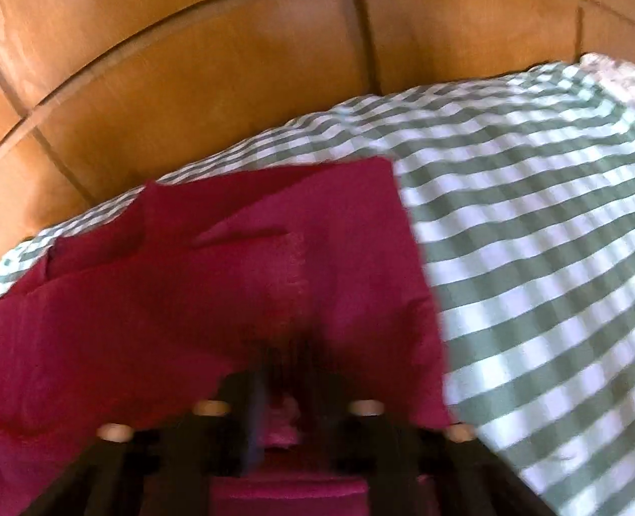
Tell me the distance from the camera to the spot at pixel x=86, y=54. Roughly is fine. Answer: 8 inches
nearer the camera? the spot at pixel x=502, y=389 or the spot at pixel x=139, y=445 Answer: The spot at pixel x=139, y=445
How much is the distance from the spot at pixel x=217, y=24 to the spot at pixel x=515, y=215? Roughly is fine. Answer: 12 inches
